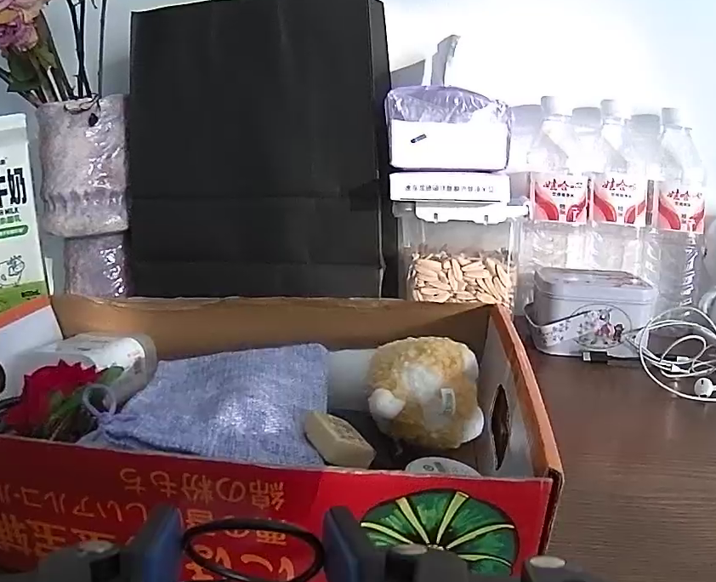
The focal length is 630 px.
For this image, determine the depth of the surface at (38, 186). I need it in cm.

62.8cm

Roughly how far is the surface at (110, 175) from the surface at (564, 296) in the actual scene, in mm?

453mm

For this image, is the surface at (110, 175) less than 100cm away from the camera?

yes

